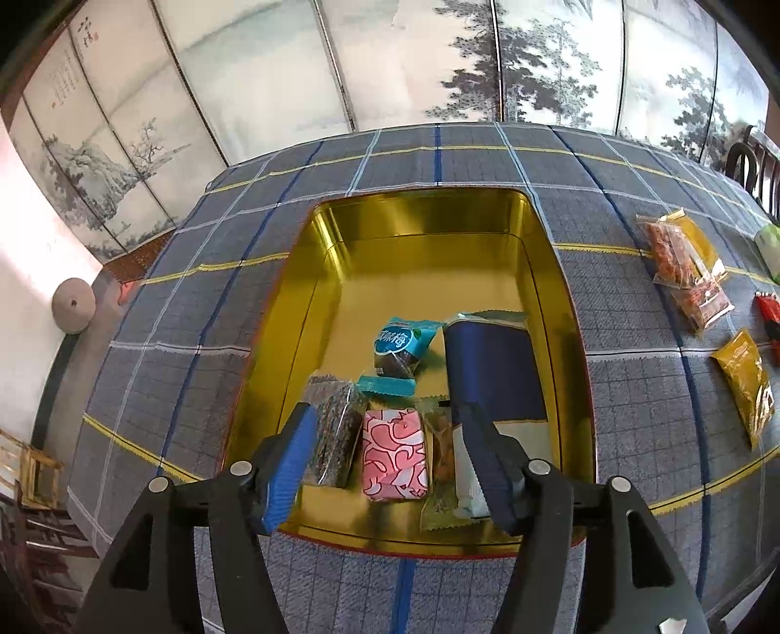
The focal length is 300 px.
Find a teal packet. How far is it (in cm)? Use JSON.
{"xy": [402, 341], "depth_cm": 16.9}
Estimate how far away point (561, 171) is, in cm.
29.2
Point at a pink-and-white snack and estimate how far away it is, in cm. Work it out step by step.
Position in the image: (394, 453)
Edges: (361, 456), (427, 454)
Apparent size = sqrt((427 - 361)^2 + (456 - 454)^2) = 66 px
Physical size: about 3.2 cm
Distance = focal length * physical size / apparent size = 300 * 3.2 / 66 = 14.5 cm
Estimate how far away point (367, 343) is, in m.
0.207
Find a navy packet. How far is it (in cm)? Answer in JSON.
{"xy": [492, 371], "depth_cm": 15.0}
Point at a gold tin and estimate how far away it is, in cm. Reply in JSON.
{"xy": [560, 302], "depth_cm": 15.0}
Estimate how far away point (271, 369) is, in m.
0.176
